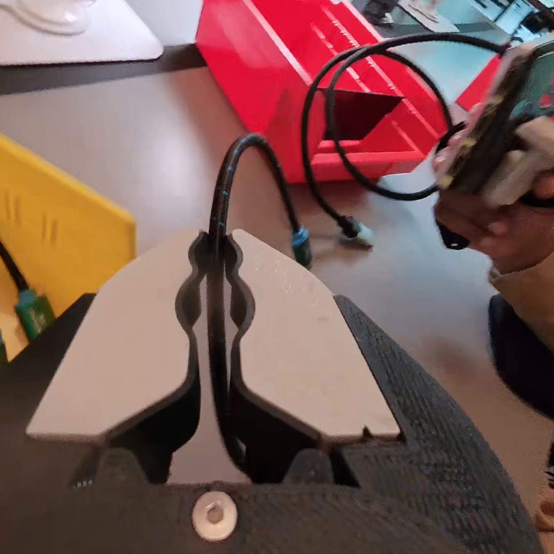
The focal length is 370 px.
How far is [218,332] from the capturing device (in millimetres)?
139

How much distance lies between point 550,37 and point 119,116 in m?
0.335

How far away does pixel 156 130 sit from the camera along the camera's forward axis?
36.8 centimetres

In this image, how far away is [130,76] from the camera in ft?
1.281

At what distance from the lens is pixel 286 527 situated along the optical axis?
51 mm

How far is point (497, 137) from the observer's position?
0.262 m

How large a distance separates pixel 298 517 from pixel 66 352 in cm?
5.3

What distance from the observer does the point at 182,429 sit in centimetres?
7.3

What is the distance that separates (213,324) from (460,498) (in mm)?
93

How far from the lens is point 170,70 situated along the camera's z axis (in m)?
0.431

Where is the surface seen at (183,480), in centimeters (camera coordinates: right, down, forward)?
(-6.0, 12.3, 22.6)

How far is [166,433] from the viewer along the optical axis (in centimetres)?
7.0

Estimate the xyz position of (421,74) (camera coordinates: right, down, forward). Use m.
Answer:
(0.141, -0.211, 0.410)

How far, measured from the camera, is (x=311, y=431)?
0.221 ft

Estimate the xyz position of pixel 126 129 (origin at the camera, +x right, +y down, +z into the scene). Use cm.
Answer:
(-15.5, -14.7, 34.6)
